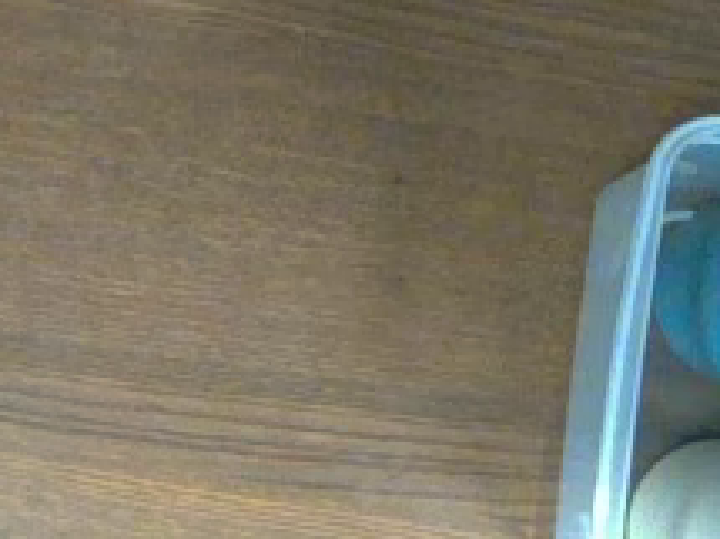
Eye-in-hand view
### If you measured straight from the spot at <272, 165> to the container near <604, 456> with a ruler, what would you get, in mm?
163 millimeters

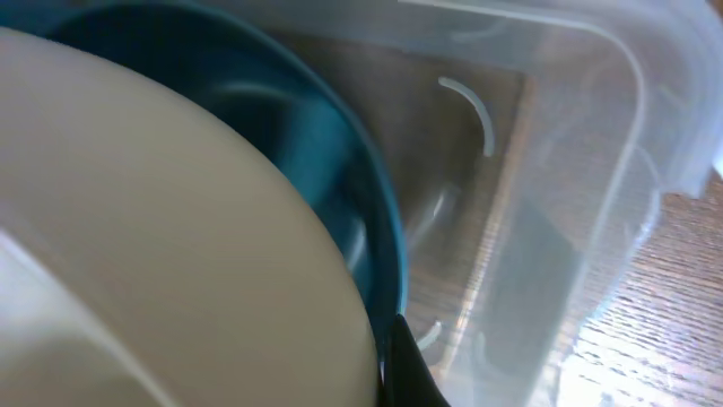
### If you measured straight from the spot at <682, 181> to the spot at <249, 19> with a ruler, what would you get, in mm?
196 millimeters

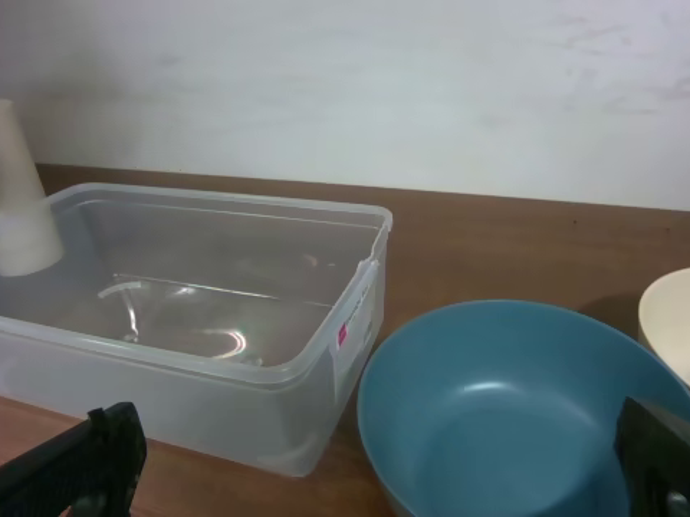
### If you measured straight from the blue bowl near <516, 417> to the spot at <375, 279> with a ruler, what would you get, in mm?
128 millimeters

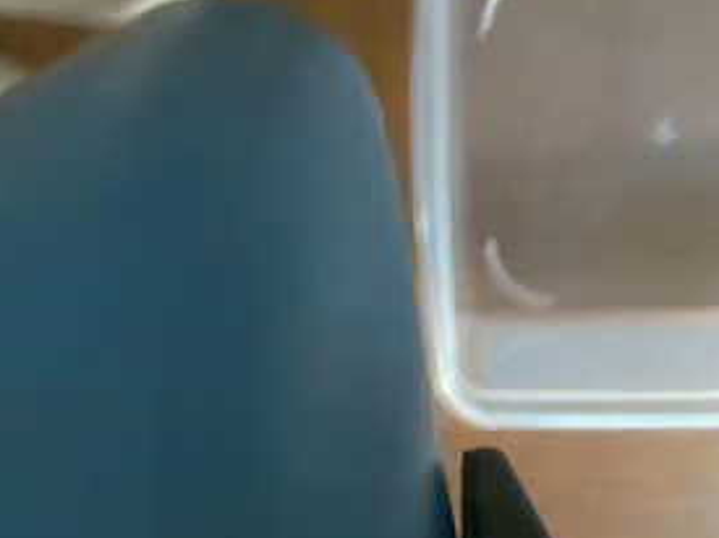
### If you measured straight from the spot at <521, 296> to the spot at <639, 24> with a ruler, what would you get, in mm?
128 millimeters

